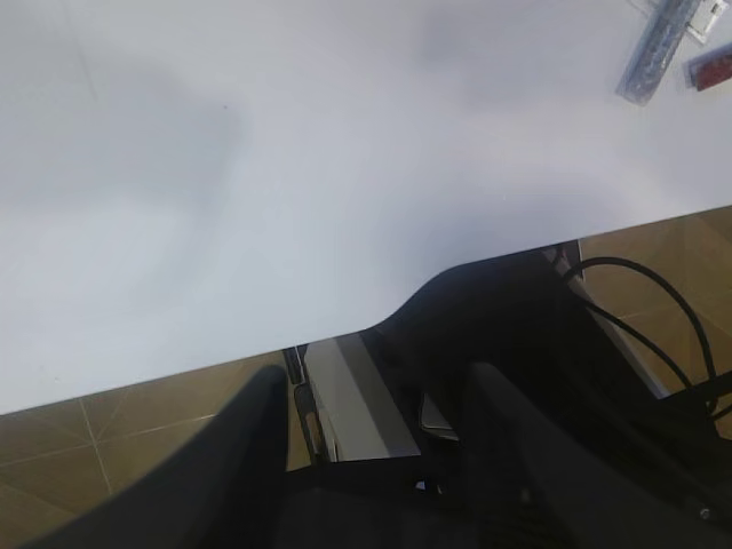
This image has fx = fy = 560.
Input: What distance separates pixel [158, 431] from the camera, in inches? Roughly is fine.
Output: about 45 inches
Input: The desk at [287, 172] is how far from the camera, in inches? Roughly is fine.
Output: about 11 inches
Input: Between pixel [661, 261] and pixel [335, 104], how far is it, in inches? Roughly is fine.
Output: about 52 inches
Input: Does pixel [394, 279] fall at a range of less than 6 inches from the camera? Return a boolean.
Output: false
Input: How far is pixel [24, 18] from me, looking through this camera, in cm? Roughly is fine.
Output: about 25 centimetres
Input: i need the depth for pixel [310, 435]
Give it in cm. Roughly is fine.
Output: about 107 centimetres
